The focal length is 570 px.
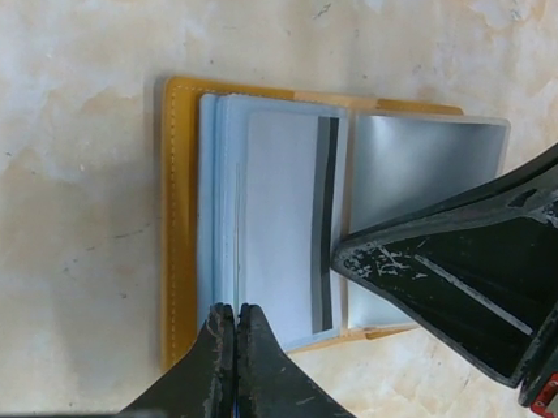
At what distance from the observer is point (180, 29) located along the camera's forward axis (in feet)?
0.610

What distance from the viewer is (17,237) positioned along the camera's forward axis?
15.6 cm

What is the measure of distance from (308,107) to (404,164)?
5.5cm

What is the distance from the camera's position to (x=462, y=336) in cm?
20.2

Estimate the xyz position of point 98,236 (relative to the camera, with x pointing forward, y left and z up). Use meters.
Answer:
(0.172, 0.057, -0.009)

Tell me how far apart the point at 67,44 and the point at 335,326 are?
0.487ft

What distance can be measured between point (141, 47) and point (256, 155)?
0.170 feet

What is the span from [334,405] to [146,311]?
0.381 feet

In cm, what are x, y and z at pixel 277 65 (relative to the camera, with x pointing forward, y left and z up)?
(21.3, 0.1, 5.3)

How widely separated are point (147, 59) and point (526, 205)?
12.3 centimetres

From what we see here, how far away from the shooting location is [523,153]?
1.083 ft

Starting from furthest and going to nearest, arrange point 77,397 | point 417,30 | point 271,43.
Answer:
point 417,30
point 271,43
point 77,397

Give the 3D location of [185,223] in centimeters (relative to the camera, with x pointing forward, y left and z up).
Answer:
(18.7, 3.2, -0.5)

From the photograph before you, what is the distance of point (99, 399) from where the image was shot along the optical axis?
0.574 feet

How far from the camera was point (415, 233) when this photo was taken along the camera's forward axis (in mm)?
203

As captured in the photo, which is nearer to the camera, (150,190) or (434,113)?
(150,190)

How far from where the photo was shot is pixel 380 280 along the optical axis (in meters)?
0.218

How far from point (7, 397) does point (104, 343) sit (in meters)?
0.033

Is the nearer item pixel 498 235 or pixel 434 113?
pixel 498 235

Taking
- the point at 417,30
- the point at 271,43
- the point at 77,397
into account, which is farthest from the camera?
the point at 417,30

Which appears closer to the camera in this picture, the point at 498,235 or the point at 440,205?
the point at 498,235

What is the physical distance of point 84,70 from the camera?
0.166 metres

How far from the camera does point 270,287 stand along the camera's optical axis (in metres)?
0.208
